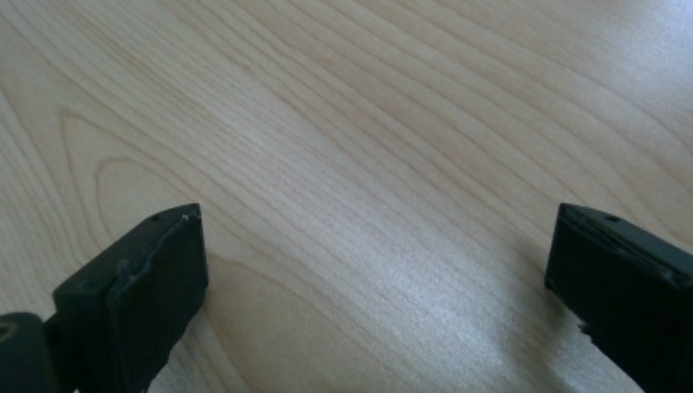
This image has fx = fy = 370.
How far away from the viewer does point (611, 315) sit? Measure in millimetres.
Around 70 millimetres

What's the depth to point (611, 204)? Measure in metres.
Around 0.110 metres

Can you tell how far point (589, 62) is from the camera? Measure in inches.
Around 5.3 inches

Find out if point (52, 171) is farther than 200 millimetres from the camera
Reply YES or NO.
NO

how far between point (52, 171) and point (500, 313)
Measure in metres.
Around 0.143 metres

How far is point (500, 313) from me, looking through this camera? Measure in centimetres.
Around 9.7 centimetres

